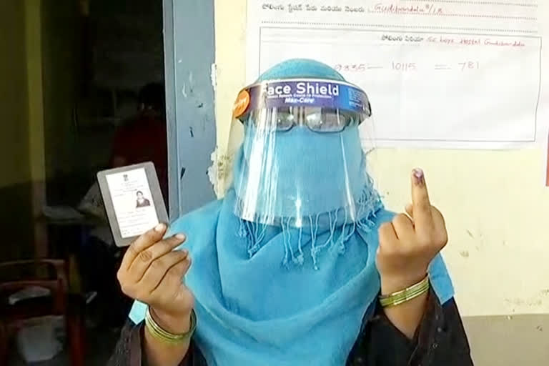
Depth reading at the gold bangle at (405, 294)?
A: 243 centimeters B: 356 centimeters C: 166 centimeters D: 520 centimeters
C
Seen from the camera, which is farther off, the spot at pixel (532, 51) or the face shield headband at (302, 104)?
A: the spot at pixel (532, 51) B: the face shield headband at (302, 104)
A
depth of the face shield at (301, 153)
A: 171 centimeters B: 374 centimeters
A
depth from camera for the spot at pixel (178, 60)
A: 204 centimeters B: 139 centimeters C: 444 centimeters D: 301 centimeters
A
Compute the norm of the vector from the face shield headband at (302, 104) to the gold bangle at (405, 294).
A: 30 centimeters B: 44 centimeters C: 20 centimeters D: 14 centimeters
A
